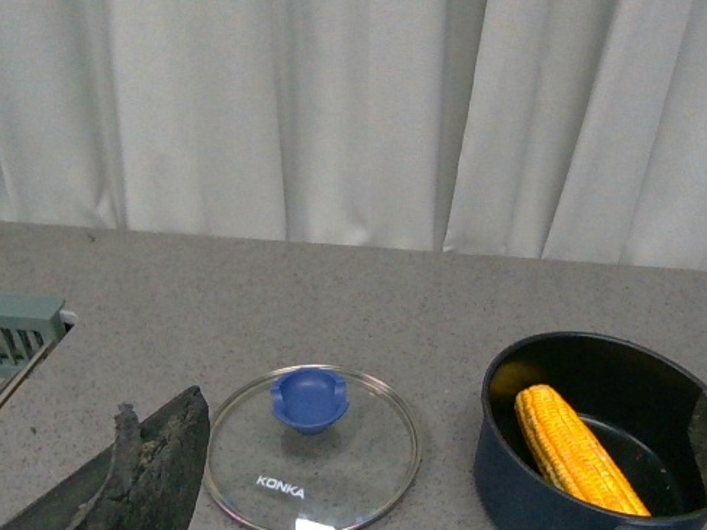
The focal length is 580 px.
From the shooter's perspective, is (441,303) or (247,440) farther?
(441,303)

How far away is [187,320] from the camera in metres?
0.59

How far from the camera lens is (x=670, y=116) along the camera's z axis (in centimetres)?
62.2

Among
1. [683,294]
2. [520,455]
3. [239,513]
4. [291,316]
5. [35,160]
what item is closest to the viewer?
[239,513]

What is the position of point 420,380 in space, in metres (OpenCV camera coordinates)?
(0.061, 0.104, 0.514)

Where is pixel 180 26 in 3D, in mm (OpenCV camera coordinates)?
(-177, -244, 622)

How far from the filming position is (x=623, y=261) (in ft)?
2.33

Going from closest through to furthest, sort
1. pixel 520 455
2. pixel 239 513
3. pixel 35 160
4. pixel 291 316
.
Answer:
pixel 239 513
pixel 520 455
pixel 291 316
pixel 35 160

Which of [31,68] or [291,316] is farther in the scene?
[31,68]

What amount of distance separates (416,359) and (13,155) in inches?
21.06

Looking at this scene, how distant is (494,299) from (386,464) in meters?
0.27

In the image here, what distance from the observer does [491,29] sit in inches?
22.72

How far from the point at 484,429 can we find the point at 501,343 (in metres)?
0.19

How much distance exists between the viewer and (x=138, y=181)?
28.32 inches

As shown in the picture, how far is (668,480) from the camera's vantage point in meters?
0.41

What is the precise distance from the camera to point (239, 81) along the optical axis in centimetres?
64.0

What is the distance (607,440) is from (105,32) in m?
0.64

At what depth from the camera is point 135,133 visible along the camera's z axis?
0.69 meters

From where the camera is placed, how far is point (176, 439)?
3.28 inches

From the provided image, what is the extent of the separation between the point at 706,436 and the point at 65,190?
2.527ft

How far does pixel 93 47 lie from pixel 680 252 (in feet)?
2.37

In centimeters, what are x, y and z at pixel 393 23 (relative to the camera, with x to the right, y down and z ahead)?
(4.1, -24.1, 59.4)

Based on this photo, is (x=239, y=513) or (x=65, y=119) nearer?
(x=239, y=513)
